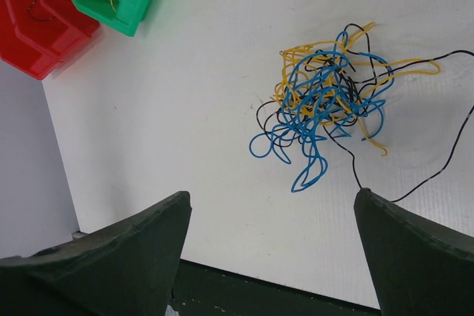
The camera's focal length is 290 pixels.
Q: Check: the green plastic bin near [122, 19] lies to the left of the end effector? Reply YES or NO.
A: YES.
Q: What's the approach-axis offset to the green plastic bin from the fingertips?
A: Approximately 11.9 inches.
